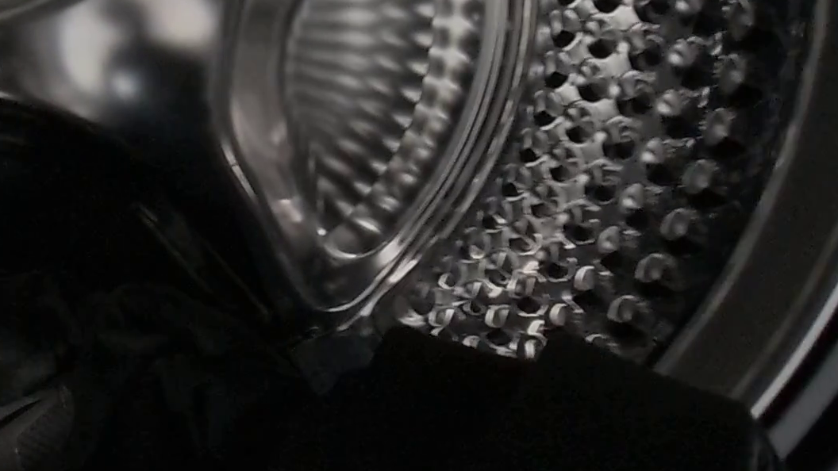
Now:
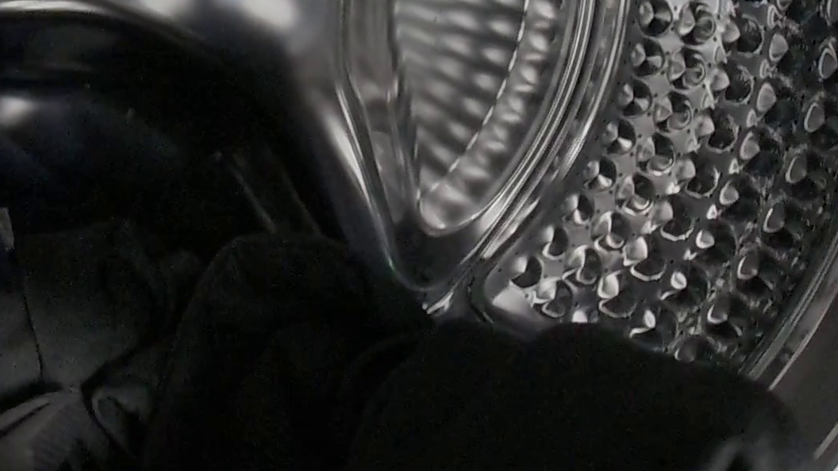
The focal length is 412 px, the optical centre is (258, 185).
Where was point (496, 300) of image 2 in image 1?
[404, 321]
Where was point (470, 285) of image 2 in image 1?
[375, 308]
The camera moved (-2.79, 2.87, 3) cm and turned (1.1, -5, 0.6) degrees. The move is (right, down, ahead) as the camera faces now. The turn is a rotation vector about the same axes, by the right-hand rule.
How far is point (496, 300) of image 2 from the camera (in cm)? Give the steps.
In image 1: (404, 321)
Lens distortion: too large to triangulate
Estimated depth ≈ 23.9 cm
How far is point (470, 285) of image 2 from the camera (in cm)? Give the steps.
In image 1: (375, 308)
Lens distortion: too large to triangulate
Estimated depth ≈ 24.9 cm
